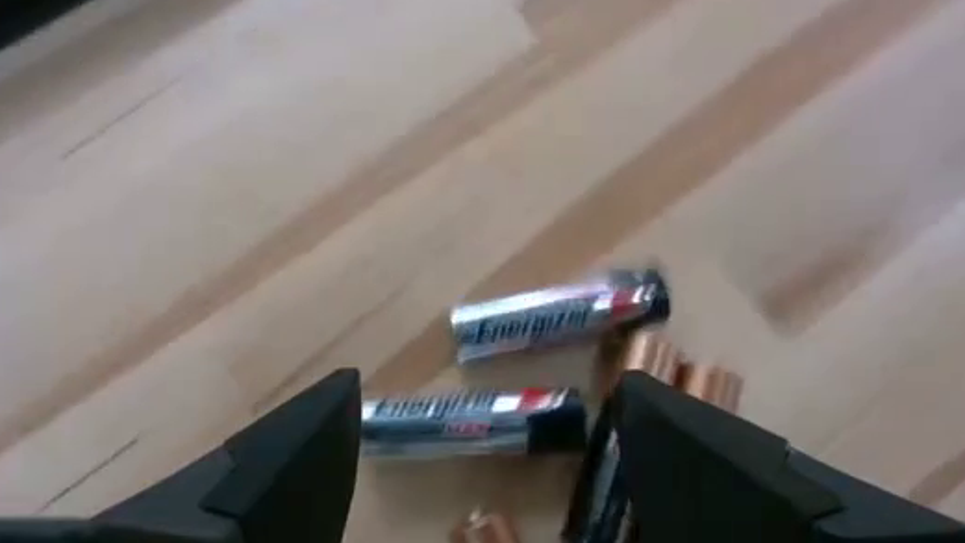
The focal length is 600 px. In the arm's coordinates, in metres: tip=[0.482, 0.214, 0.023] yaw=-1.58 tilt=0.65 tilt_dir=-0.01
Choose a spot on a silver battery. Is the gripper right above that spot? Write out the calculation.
Silver battery: pixel (469, 419)
Going straight down, the gripper lands at: (487, 411)
Gap right in the picture ≈ -0.004 m
Gap up in the picture ≈ -0.002 m
Picture right, in the arm's axes = (cos(yaw), sin(yaw)) = (cos(-1.58), sin(-1.58)) = (-0.009, -1.000)
Picture up, in the arm's axes = (-sin(yaw), cos(yaw)) = (1.000, -0.009)
Move = gap right * picture right + gap up * picture up = -0.004 * (-0.009, -1.000) + (-0.002) * (1.000, -0.009) = (-0.002, 0.004) m
Target = tip + move = (0.482, 0.214) + (-0.002, 0.004) = (0.480, 0.218) m
Distance to move = sqrt((-0.002)^2 + 0.004^2) = 0.004 m
Lined up (within 0.02 m)? 0.004 < 0.02, so yes
